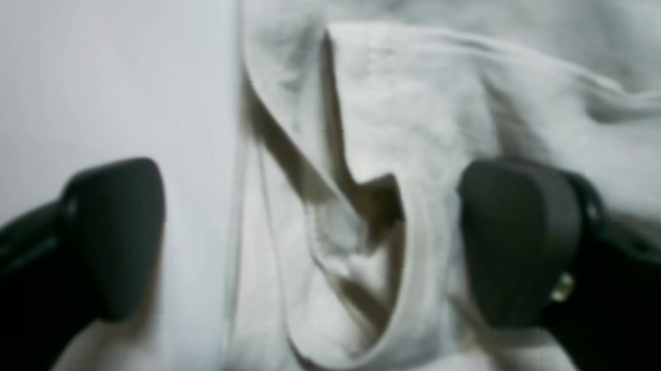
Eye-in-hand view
Question: What is the distance between the camera and the t-shirt at pixel 410,103? Roughly is fine.
Answer: 99 mm

Question: In terms of distance from the camera, by what margin does the spot at pixel 350,265 exceed the spot at pixel 108,204? Roughly is fine.
Answer: 27 mm

Question: Would you say the bare table at pixel 25,53 lies more than 300 mm from where the camera is?
Answer: nope

